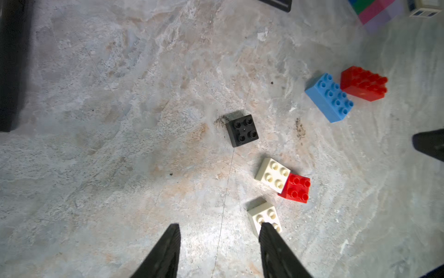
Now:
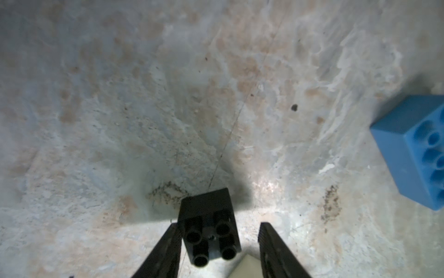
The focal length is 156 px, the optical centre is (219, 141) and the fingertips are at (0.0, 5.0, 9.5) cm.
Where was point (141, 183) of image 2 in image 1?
[211, 116]
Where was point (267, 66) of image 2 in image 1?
[258, 68]
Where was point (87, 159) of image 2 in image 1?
[189, 104]
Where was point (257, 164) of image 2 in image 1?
[261, 107]
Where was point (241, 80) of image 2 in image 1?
[249, 73]
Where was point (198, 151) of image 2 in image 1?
[235, 101]
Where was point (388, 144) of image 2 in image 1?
[312, 94]
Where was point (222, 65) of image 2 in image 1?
[242, 68]
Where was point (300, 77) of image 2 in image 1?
[271, 72]
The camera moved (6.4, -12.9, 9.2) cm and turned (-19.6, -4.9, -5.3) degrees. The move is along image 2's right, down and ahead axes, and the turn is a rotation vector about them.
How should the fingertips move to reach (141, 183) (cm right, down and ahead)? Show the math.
Match in image 1: (211, 116)
Lens distortion: small
Corrected for the turn = (211, 116) rotated by (19.6, 4.9, 5.3) degrees = (230, 56)
Parallax in y = 56 - 183 = -127 px
Pixels from centre = 56 - 141 = -85 px
Depth = (focal length * move down - pixels from centre * move ahead) / parallax = (156 * (-12.9) - (-85) * 9.2) / (-127) = (-2012.4 - (-782)) / (-127) = -1230.4 / (-127) = 9.7 cm
Right of the camera ≈ -4.9 cm
Down from the camera ≈ 2.4 cm
Offset = (right, down, depth) - fingertips = (-4.9, 2.4, 9.7) - (0.0, 5.0, 9.5) = (-4.9, -2.6, 0.2) cm
Between the fingers? no
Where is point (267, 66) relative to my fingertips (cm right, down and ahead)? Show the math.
Match in image 1: (258, 68)
Lens distortion: small, but non-square pixels can throw off triangulation
Depth by eye ≈ 9.1 cm
Right of the camera ≈ 2.8 cm
Down from the camera ≈ -4.1 cm
Offset = (right, down, depth) - fingertips = (2.8, -4.1, 9.1) - (0.0, 5.0, 9.5) = (2.8, -9.1, -0.4) cm
Between the fingers? no
